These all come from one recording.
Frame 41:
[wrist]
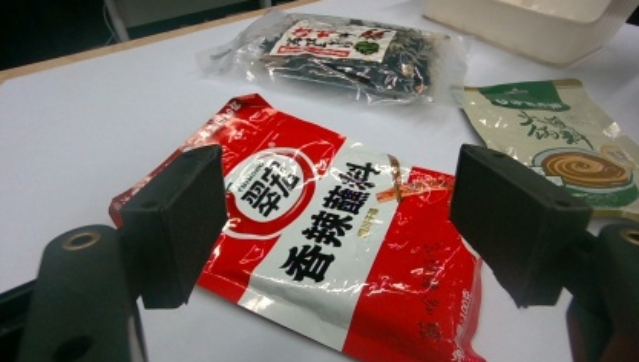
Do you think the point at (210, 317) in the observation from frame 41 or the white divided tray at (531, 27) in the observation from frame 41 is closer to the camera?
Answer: the point at (210, 317) in the observation from frame 41
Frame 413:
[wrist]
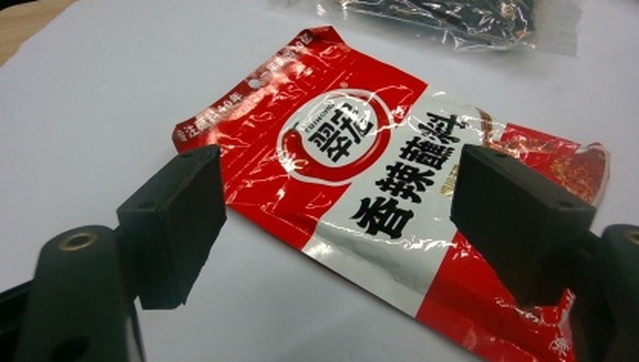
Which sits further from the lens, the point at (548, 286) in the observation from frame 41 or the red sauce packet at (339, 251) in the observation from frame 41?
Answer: the red sauce packet at (339, 251) in the observation from frame 41
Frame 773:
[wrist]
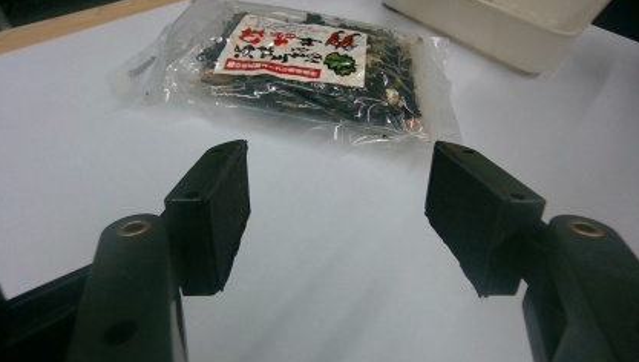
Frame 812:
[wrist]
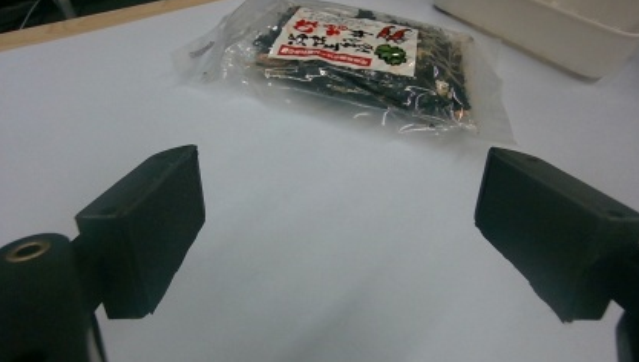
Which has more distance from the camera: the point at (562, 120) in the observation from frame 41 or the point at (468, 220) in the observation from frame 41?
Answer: the point at (562, 120) in the observation from frame 41
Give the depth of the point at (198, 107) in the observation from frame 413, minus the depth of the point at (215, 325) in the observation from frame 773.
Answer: 3 inches
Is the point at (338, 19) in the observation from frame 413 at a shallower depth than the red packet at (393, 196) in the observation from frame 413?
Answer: no
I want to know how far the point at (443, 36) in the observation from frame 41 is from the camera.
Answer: 16 inches
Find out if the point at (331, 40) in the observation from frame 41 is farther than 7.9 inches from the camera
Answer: yes
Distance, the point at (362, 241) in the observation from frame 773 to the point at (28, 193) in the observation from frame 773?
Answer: 8 inches
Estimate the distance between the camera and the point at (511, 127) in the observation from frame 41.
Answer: 11 inches
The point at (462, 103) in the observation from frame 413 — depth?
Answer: 9 inches
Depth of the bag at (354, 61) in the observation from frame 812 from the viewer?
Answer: 11 inches
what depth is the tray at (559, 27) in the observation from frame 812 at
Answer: 13 inches
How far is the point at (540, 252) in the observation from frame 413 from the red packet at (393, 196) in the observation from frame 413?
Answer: 4 inches
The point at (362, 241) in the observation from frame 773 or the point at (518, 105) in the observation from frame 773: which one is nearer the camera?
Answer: the point at (362, 241) in the observation from frame 773
